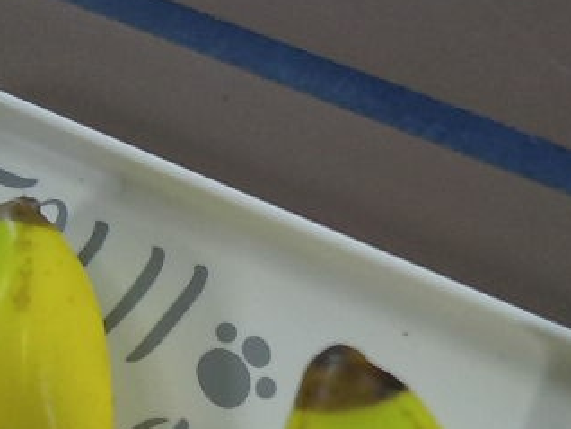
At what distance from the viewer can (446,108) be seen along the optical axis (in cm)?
19.4

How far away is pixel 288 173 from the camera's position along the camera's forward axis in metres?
0.20

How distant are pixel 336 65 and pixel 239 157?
3.2 centimetres

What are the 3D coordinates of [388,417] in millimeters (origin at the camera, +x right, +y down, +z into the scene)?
(17, 33, 133)

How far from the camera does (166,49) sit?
21.5cm

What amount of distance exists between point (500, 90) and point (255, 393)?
0.09 meters

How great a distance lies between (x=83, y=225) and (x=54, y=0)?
0.199 ft

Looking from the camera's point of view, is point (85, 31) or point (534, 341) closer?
point (534, 341)

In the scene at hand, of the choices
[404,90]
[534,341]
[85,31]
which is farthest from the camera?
[85,31]

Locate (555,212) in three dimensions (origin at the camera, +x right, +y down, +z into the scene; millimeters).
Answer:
(60, 0, 184)

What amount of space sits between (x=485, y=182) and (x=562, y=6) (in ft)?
0.14

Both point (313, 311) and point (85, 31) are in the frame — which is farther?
point (85, 31)

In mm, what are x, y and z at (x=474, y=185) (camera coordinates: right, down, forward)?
(43, -7, 189)

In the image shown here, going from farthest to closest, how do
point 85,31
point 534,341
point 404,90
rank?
point 85,31, point 404,90, point 534,341

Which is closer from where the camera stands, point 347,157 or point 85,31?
point 347,157

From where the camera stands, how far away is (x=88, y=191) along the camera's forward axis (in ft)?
0.69

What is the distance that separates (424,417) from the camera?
0.14 meters

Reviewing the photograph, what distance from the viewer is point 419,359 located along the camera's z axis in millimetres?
184

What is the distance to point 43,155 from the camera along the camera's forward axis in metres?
0.22

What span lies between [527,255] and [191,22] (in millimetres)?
101

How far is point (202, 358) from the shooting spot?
7.78 inches

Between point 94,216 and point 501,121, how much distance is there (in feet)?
0.33

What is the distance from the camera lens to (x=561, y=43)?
190mm
